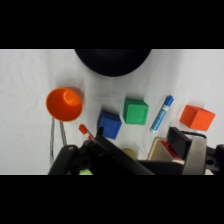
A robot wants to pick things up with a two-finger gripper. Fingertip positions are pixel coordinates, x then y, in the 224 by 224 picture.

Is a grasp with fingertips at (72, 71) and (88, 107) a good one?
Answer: No

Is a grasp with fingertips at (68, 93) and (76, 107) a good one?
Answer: No

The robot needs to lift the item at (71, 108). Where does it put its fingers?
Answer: [[53, 88], [81, 115]]

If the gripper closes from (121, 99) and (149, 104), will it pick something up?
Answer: Yes

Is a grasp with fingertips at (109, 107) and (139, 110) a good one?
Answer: No

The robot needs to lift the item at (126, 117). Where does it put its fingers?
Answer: [[119, 108], [148, 111]]

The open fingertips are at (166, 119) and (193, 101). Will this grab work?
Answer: No

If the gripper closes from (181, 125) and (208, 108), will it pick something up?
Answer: Yes

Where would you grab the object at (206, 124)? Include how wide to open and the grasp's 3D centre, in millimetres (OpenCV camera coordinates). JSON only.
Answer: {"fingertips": [[183, 127], [206, 107]], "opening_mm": 84, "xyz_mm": [245, 12, 361]}

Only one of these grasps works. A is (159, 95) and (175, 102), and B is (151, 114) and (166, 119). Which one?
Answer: B

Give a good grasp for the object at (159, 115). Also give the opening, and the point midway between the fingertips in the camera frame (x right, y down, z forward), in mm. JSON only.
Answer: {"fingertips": [[155, 112], [165, 116]], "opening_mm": 37, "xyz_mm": [147, 3, 372]}

